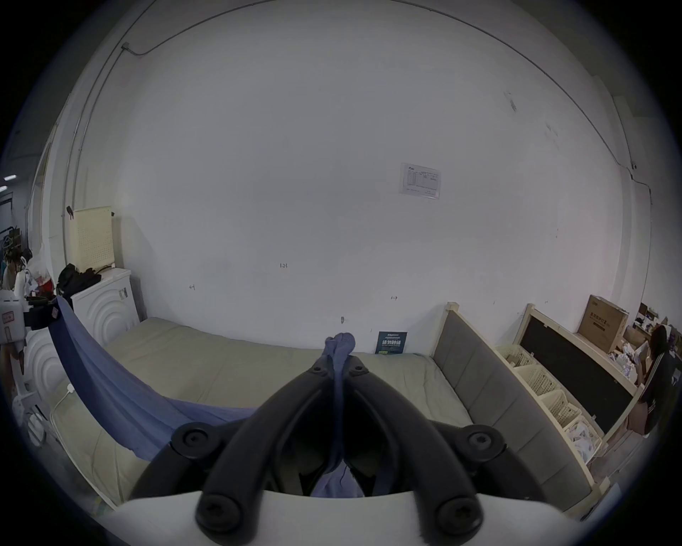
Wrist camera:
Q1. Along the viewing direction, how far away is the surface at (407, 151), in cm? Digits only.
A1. 89.3

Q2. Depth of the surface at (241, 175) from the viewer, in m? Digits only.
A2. 0.932

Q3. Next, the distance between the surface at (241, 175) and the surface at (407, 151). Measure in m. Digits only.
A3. 0.895

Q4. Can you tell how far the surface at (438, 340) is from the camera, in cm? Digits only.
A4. 110.7

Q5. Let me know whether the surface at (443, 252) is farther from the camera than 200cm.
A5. No

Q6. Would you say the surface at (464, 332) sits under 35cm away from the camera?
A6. No

